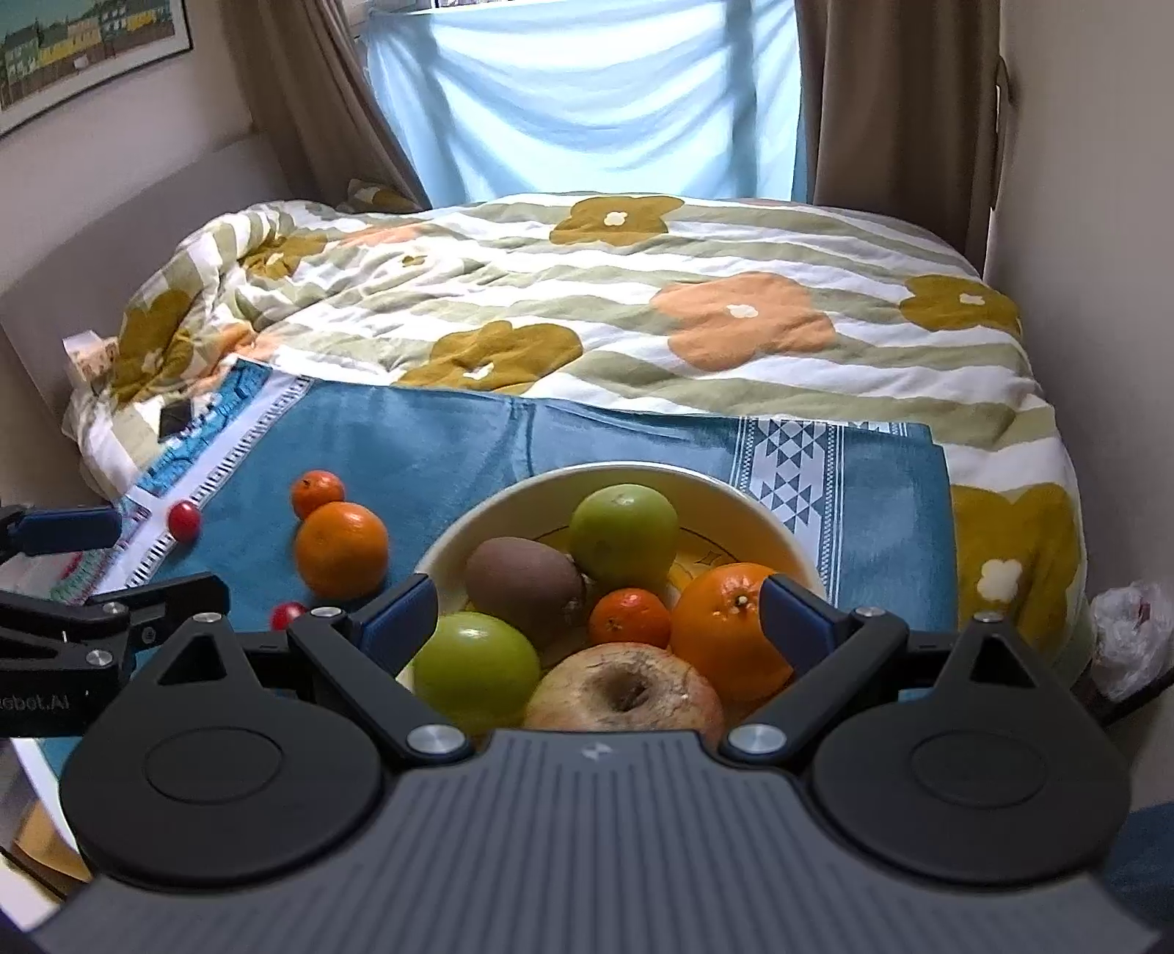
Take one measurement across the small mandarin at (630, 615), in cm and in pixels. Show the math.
True span ≈ 3.6 cm
Endpoints: (590, 614), (671, 618)
Span in the image = √((671 − 590)² + (618 − 614)²) = 81 px
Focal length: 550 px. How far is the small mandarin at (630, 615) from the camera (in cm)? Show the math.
Depth = focal length × true span ÷ span in the image = 550 × 3.6 ÷ 81 = 24.4 cm
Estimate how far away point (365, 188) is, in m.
1.588
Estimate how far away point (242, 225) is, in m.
1.043
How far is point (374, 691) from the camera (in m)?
0.067
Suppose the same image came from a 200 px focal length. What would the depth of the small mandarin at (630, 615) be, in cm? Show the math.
Depth = focal length × true span ÷ span in the image = 200 × 3.6 ÷ 81 = 8.9 cm
